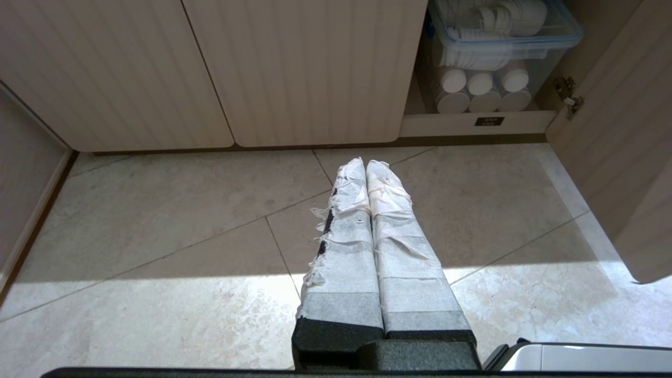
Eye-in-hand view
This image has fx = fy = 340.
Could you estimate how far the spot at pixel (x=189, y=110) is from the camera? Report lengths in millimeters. 777
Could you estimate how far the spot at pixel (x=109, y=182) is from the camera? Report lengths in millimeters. 894
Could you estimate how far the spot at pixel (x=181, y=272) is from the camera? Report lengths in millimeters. 758
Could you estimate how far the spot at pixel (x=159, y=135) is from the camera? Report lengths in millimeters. 844
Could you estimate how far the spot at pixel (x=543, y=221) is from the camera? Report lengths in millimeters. 827
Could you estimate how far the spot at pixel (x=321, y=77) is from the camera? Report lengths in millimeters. 715
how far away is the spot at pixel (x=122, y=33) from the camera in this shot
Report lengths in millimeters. 612
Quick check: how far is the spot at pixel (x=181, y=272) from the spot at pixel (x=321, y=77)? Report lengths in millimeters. 525
